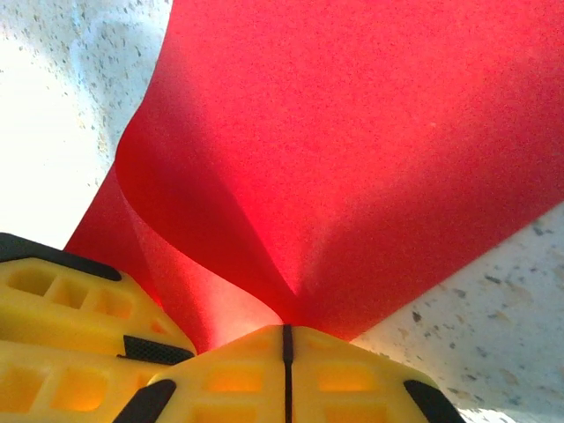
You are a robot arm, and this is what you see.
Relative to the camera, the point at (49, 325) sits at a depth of 0.09 m.
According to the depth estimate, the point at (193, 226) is 0.11 m from the camera.
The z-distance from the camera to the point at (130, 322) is 0.10 m.
